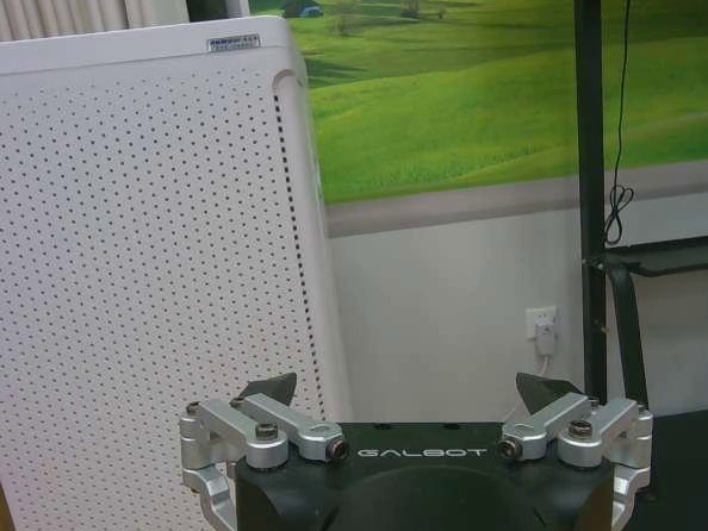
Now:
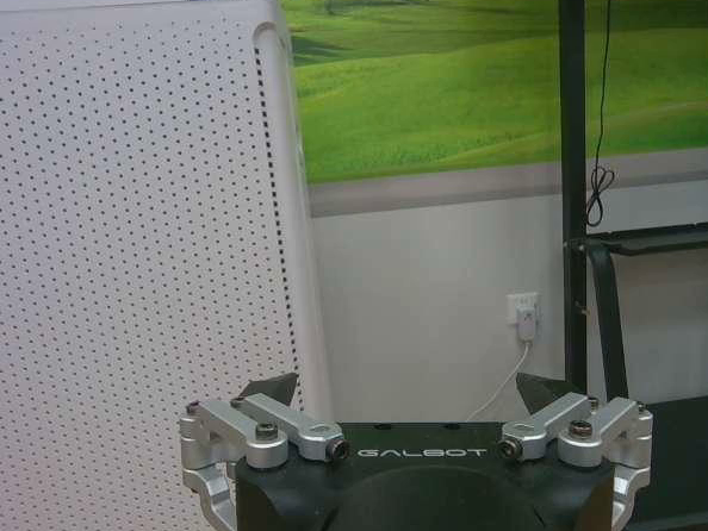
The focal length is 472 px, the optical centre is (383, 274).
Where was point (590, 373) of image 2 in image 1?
[610, 385]
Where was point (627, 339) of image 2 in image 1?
[647, 351]
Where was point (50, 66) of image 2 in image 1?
[78, 121]
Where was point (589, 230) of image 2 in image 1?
[608, 246]
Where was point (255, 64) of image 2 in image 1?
[275, 111]
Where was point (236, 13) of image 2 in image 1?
[255, 63]
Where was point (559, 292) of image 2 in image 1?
[578, 305]
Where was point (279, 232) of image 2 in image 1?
[302, 274]
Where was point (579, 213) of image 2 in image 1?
[598, 231]
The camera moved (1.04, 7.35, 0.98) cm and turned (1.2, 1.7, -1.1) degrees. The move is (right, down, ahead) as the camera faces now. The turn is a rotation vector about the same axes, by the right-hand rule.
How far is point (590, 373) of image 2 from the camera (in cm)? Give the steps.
Same point in image 1: (610, 385)
Lens distortion: small
With the camera's turn undone = (610, 385) rotated by (-1.2, -1.7, 1.1) degrees = (592, 398)
Parallax in y = 398 − 373 = 25 px
Pixels from centre = 398 − 274 = 124 px
Depth = (focal length × move down − pixels from centre × move ahead) ÷ parallax = (472 × 7.35 − 124 × 0.98) ÷ 25 = (3469.2 − 121.52) ÷ 25 = 3347.68 ÷ 25 = 133.9 cm
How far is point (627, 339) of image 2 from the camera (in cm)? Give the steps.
Same point in image 1: (647, 351)
Lens distortion: small
With the camera's turn undone = (647, 351) rotated by (-1.2, -1.7, 1.1) degrees = (628, 365)
Parallax in y = 365 − 339 = 26 px
Pixels from centre = 365 − 274 = 91 px
Depth = (focal length × move down − pixels from centre × move ahead) ÷ parallax = (472 × 7.35 − 91 × 0.98) ÷ 26 = (3469.2 − 89.18) ÷ 26 = 3380.02 ÷ 26 = 130.0 cm
